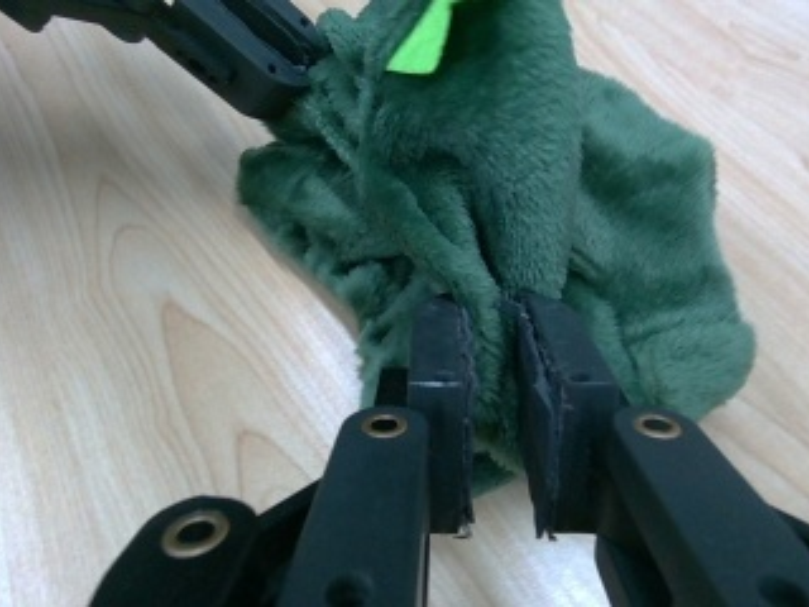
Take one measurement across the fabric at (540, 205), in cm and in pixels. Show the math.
Real span ~ 12.3 cm
Endpoints: (316, 277), (712, 151)
Span in pixels = sqrt((712 - 316)**2 + (277 - 151)**2) = 416 px
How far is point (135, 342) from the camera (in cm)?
17.9
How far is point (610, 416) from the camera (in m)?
0.08
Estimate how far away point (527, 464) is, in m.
0.09
